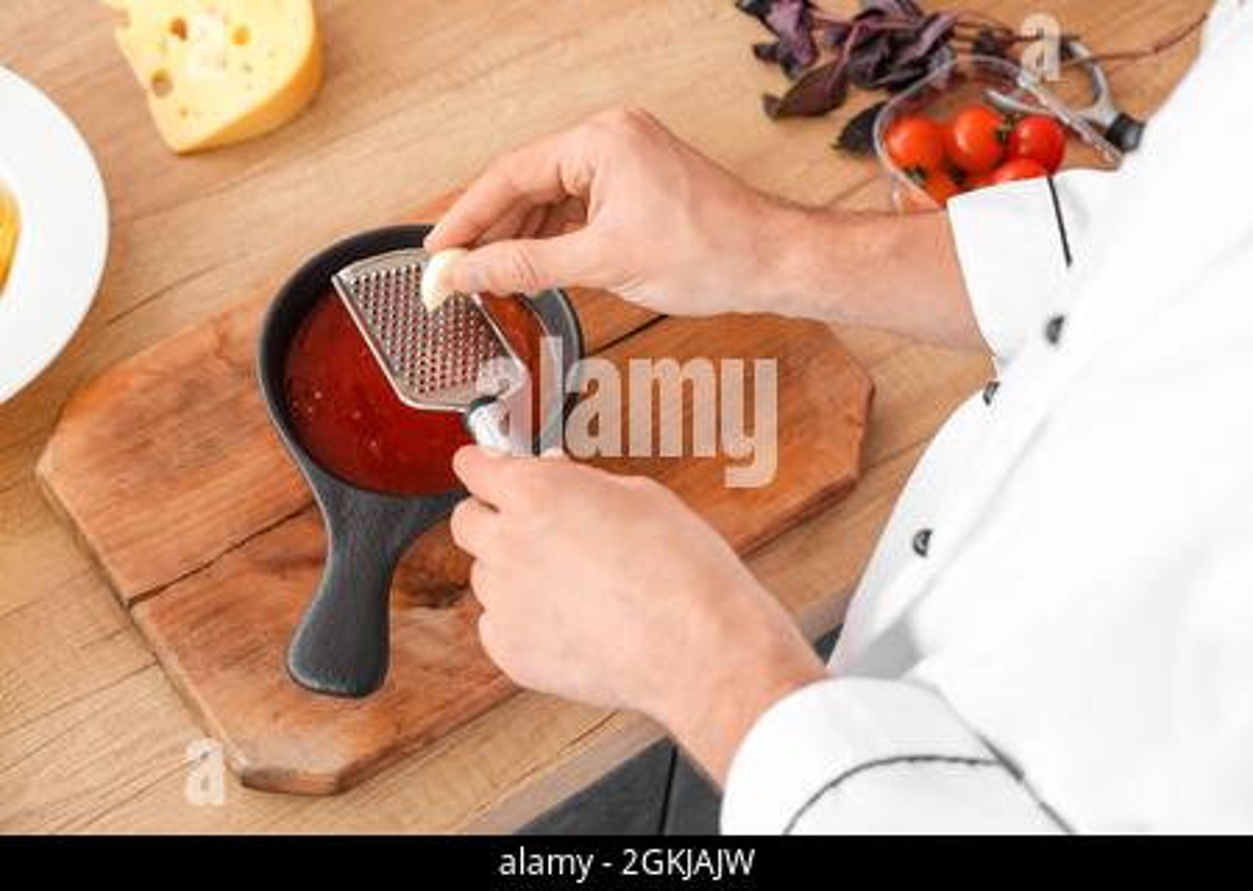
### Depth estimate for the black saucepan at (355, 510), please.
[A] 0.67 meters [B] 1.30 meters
B

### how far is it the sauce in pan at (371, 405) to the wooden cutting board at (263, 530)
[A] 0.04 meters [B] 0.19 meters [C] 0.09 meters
C

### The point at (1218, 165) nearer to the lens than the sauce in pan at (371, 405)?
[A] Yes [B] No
A

